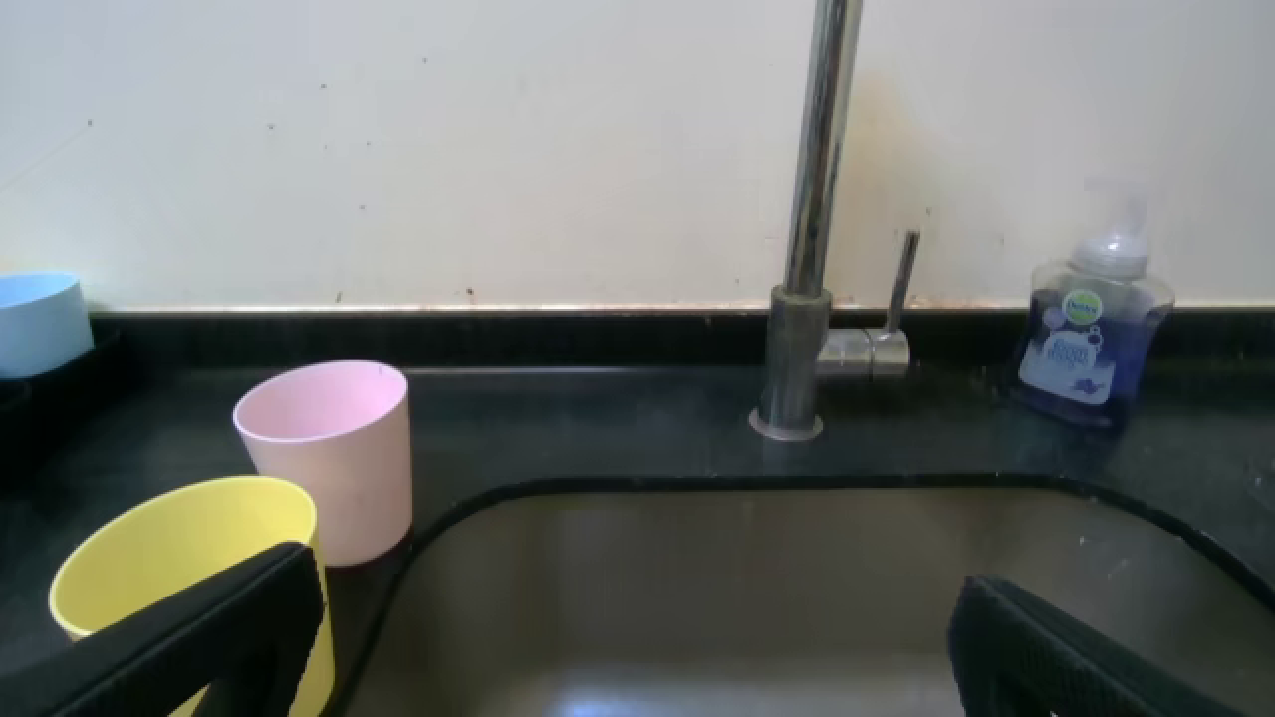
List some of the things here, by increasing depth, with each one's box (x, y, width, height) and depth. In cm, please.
1. yellow cup: [50, 476, 285, 241]; 24.1 cm
2. pink cup: [233, 360, 179, 206]; 33.3 cm
3. metal faucet: [749, 0, 171, 440]; 40.1 cm
4. kitchen sink: [347, 488, 928, 229]; 42.1 cm
5. soap dispenser bottle: [1010, 195, 163, 233]; 42.2 cm

